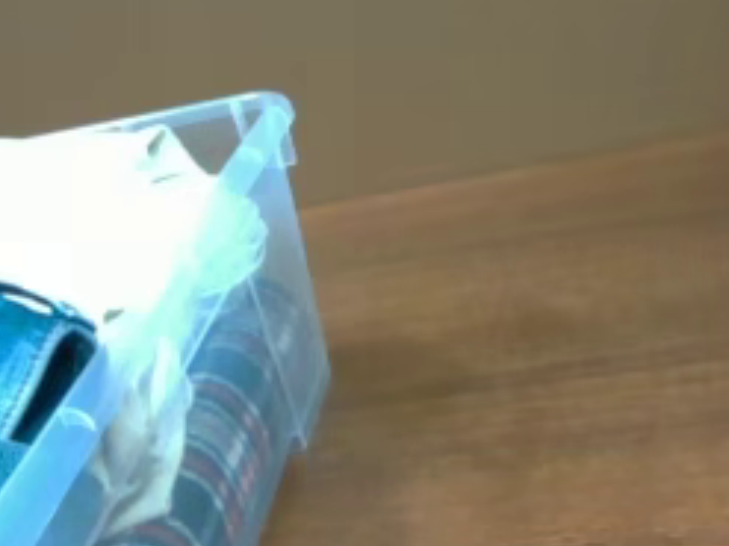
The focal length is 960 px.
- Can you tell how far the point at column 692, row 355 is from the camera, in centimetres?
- Maybe 40.4 centimetres.
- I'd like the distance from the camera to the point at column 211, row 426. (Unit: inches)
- Its depth is about 13.6 inches.
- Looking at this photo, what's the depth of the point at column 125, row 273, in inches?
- Roughly 14.5 inches from the viewpoint.
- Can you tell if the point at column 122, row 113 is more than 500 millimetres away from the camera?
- yes
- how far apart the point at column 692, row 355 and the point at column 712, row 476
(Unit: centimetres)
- It comes to 7.4 centimetres.
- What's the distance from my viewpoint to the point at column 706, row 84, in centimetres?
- About 57.7 centimetres.
